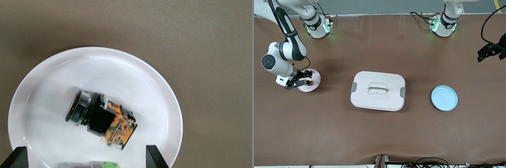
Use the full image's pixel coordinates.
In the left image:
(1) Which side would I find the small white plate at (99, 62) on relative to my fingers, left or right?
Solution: Right, that's it.
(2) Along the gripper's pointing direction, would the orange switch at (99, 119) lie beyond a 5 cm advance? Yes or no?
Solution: No
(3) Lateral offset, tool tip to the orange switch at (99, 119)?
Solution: About 1.0 cm to the right, I think.
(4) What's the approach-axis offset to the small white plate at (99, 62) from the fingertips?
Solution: Approx. 5.0 cm.
